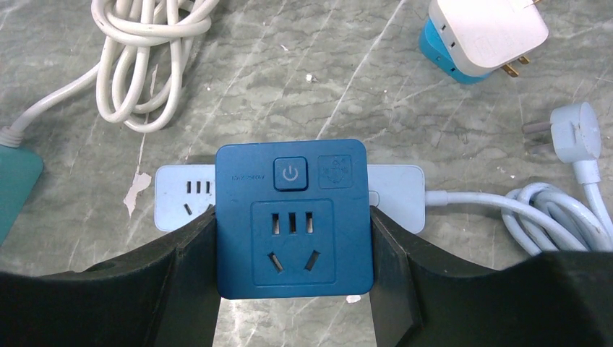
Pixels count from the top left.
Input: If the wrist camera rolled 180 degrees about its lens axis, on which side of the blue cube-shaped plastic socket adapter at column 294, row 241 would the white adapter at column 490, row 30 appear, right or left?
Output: left
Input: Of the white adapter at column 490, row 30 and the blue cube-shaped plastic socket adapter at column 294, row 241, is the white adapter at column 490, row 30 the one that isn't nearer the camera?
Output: yes
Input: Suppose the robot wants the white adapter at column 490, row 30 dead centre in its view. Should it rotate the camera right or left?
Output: right
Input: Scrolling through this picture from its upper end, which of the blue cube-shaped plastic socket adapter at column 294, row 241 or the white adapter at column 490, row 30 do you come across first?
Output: the white adapter
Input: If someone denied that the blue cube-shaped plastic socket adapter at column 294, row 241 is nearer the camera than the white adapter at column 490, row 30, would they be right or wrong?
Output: wrong
